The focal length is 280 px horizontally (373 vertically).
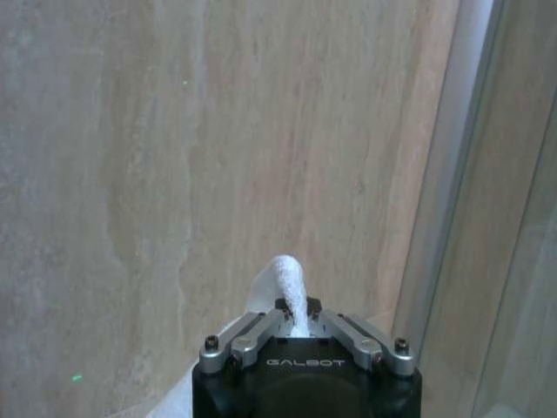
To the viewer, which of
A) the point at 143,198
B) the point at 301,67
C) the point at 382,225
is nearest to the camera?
the point at 143,198

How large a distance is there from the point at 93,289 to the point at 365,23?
322 millimetres

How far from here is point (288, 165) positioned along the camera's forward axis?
0.289m

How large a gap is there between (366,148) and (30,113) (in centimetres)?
31.4

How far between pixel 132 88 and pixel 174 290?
0.421 feet

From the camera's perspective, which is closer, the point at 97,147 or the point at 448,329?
the point at 97,147

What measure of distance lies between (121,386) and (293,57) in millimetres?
268

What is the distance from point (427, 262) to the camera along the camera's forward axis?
1.409ft

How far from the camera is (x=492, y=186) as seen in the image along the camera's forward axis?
0.435 meters

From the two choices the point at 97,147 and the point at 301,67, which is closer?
the point at 97,147

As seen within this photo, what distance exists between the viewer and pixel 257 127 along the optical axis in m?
0.262

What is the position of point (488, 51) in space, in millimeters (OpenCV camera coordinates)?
(280, -164, 380)

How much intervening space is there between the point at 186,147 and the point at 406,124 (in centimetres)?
29.6

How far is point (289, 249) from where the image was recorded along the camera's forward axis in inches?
12.30

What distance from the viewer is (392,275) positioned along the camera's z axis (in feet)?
1.440

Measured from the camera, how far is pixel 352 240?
368mm

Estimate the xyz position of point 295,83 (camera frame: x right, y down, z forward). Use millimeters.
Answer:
(14, -95, 275)

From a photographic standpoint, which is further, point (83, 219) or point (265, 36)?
point (265, 36)

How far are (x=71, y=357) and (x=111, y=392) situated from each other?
42 mm

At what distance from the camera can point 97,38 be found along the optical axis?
0.186 m

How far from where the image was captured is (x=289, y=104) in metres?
0.276

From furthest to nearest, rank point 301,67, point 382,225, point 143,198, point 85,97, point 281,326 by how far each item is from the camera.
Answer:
point 382,225 → point 301,67 → point 143,198 → point 85,97 → point 281,326

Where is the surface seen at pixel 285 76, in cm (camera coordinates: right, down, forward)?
(0.4, -9.7, 26.6)
